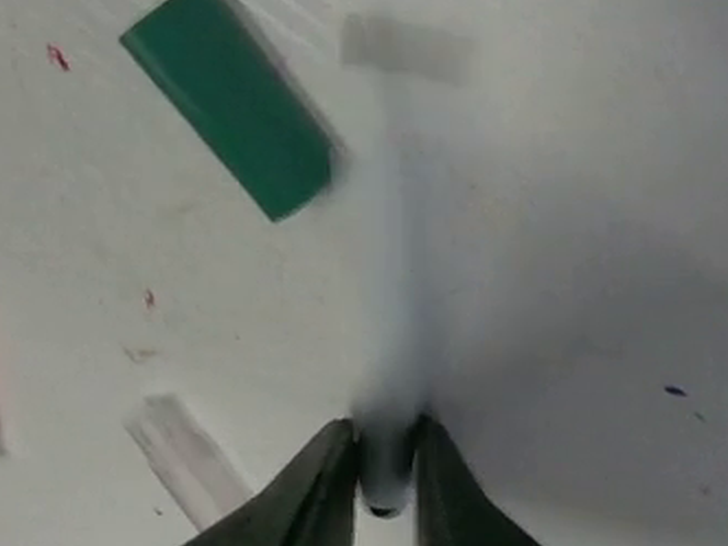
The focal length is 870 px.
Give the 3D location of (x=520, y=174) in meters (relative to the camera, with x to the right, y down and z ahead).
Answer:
(0.020, -0.013, 0.113)

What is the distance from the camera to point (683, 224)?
0.358ft

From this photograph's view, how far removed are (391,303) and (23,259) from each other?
0.07m

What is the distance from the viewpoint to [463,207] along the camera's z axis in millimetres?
118

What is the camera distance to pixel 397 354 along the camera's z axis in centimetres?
13.8

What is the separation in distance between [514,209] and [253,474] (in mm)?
83

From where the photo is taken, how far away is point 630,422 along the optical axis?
130 mm

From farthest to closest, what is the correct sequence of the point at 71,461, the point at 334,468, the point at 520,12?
the point at 71,461
the point at 334,468
the point at 520,12

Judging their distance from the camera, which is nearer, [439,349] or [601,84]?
[601,84]

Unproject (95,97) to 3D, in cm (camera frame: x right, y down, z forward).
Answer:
(-3.9, -2.5, 12.8)

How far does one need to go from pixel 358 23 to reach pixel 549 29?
2.3cm

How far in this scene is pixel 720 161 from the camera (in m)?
0.10

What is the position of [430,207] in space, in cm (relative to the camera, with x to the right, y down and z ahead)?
(0.9, -0.9, 12.0)

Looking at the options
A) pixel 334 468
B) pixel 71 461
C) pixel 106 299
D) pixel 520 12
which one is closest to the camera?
pixel 520 12

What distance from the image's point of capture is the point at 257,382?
0.502ft

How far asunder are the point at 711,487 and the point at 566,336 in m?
0.04

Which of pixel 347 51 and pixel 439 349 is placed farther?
pixel 439 349

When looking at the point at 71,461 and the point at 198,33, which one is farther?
the point at 71,461

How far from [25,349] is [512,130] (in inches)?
4.27

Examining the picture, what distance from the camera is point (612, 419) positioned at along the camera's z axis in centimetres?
13.1

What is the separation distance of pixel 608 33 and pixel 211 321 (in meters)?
0.08

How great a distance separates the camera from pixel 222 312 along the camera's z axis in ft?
0.48

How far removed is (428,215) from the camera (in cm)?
12.1
